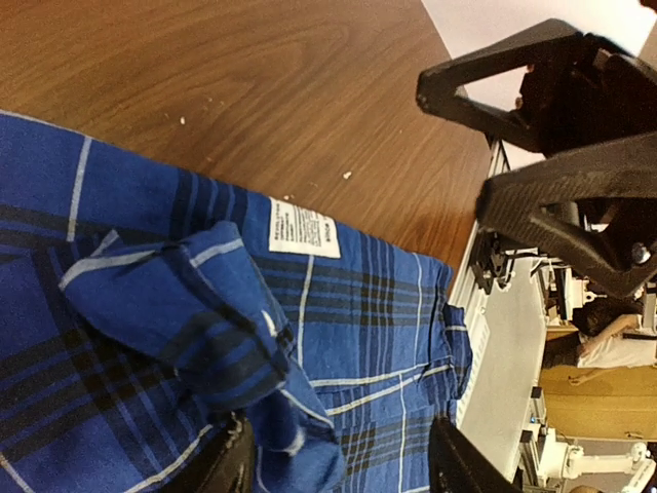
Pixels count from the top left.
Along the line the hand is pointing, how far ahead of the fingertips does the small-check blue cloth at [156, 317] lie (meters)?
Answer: 0.022
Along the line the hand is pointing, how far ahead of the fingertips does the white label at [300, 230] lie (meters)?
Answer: 0.112
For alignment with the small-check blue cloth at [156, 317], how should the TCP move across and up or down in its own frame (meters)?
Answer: left 0.062, up 0.025
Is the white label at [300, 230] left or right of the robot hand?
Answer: left
